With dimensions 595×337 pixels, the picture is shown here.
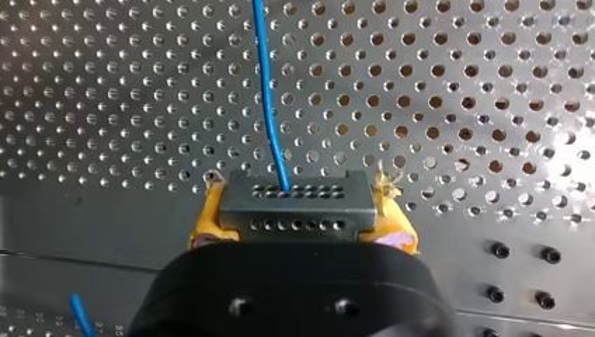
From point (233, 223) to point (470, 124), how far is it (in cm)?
21.1

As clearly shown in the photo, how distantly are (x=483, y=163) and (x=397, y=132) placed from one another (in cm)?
5.9

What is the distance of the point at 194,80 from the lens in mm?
319

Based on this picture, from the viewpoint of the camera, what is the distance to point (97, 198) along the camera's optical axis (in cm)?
34.9

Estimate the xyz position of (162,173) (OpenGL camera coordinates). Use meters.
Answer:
(-0.109, 0.006, -0.338)

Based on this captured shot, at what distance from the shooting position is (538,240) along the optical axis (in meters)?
0.276

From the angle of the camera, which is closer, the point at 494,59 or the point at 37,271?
the point at 494,59

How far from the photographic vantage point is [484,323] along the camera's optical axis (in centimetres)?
28.9

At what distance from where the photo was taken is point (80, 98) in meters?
0.342

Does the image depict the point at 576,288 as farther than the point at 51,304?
No

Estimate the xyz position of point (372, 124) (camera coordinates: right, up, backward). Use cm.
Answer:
(5.1, 3.9, -29.3)

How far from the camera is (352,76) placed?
0.291 m

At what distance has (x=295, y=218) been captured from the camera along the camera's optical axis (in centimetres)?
11.7

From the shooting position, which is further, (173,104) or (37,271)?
(37,271)

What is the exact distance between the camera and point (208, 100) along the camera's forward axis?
0.321m

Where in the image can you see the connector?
[295, 204]

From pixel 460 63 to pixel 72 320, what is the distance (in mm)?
372

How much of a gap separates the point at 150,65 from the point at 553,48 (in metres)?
0.278
